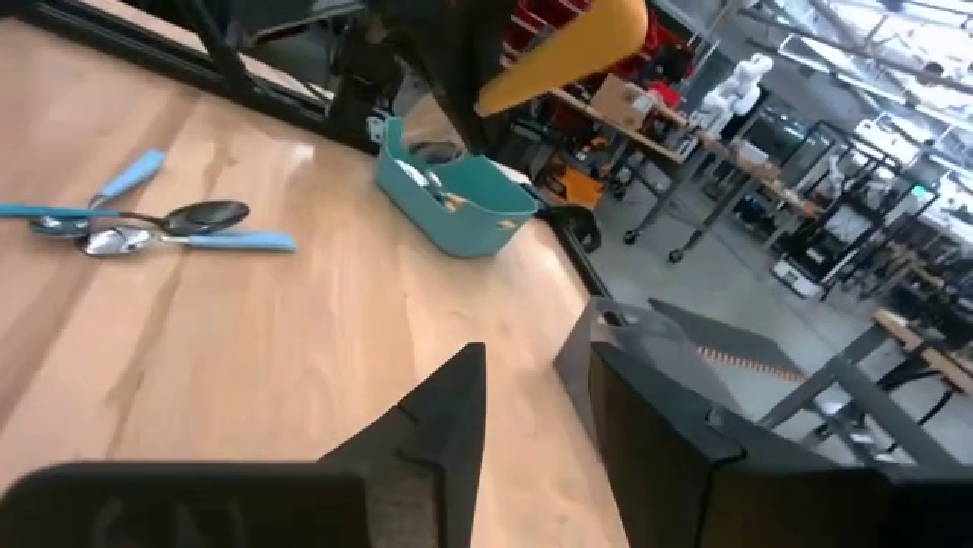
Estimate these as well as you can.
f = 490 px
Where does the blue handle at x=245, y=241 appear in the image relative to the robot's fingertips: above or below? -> Above.
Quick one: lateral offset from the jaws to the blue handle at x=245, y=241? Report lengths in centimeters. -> Left 21.7cm.
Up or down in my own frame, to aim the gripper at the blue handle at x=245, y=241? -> Down.
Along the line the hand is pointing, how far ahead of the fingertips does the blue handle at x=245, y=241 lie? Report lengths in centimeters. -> About 30.2cm.
